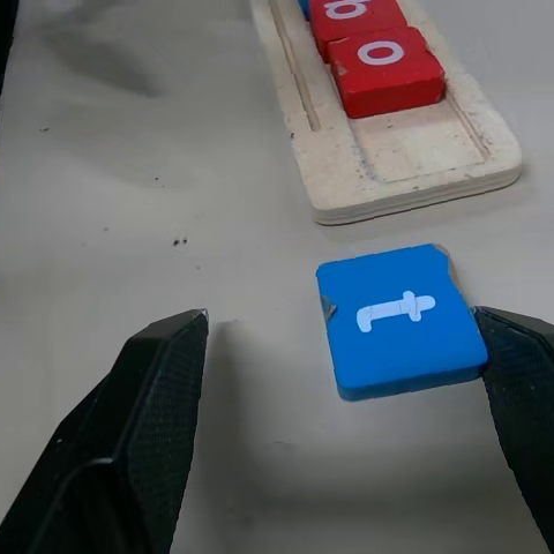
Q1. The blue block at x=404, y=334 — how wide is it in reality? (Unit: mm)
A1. 30mm

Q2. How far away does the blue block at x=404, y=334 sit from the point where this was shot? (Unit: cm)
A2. 9.3cm

